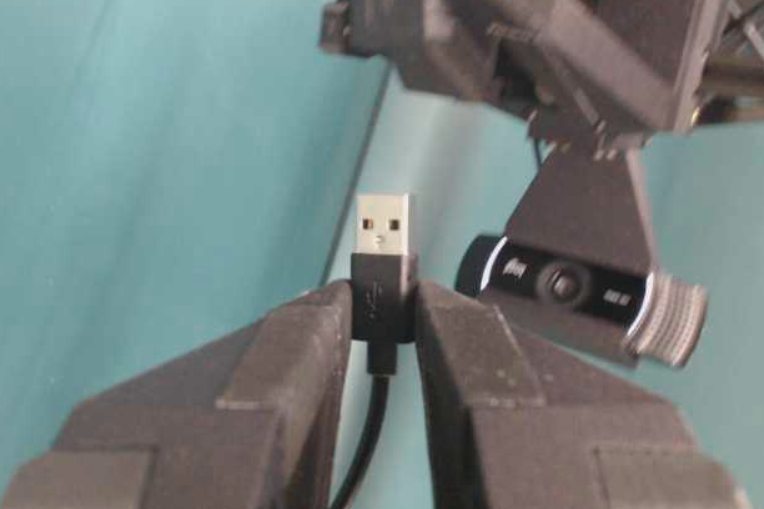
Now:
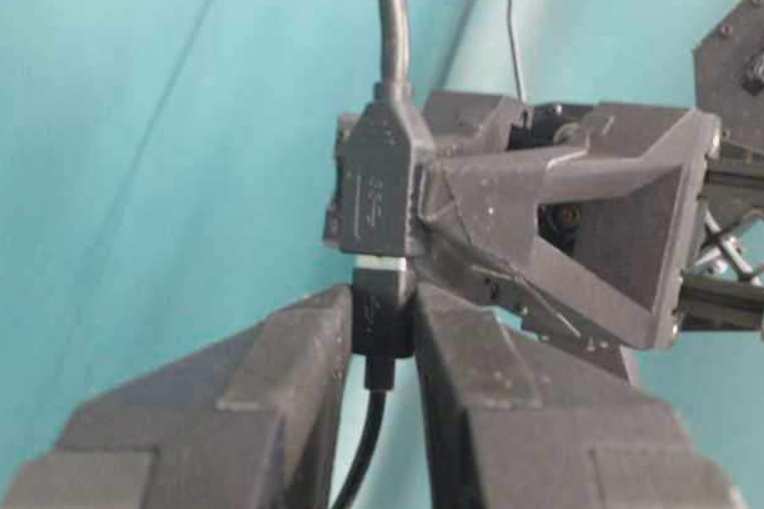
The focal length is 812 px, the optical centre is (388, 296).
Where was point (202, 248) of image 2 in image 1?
[175, 113]
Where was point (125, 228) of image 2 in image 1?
[89, 87]
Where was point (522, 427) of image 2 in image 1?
on the gripper
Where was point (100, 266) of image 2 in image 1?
[65, 128]
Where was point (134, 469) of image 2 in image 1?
on the gripper
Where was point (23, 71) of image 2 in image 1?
out of view
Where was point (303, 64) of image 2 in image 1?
out of view
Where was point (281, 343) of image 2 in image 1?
on the gripper
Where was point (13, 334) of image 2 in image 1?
out of view
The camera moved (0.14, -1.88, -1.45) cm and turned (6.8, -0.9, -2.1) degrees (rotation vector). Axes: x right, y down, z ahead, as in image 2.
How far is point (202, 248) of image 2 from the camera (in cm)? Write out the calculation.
In image 1: (175, 113)
Lens distortion: small
Corrected for the turn = (175, 113) rotated by (-6.8, 0.9, 2.1) degrees = (198, 205)
Parallax in y = 205 − 248 = -43 px
Pixels from centre = 205 − 296 = -91 px
Depth = (focal length × move down − pixels from centre × move ahead) / parallax = (812 × (-1.88) − (-91) × (-1.45)) / (-43) = (-1526.56 − 131.95) / (-43) = -1658.51 / (-43) = 38.6 cm
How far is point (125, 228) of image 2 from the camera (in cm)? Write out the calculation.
In image 1: (89, 87)
Lens distortion: small
Corrected for the turn = (89, 87) rotated by (-6.8, 0.9, 2.1) degrees = (116, 178)
Parallax in y = 178 − 228 = -50 px
Pixels from centre = 178 − 296 = -118 px
Depth = (focal length × move down − pixels from centre × move ahead) / parallax = (812 × (-1.88) − (-118) × (-1.45)) / (-50) = (-1526.56 − 171.1) / (-50) = -1697.66 / (-50) = 34.0 cm
